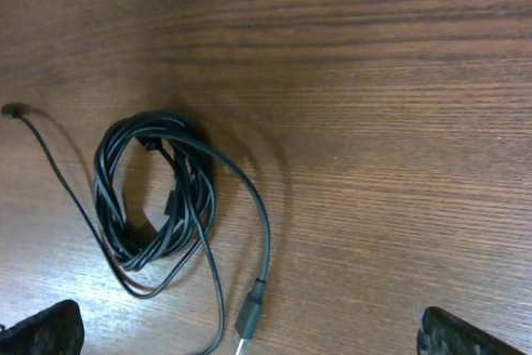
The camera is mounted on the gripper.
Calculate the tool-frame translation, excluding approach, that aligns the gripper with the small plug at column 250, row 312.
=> It's 2 mm left and 84 mm down in the gripper's frame.
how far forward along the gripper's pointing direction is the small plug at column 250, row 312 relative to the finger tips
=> Around 94 mm forward.
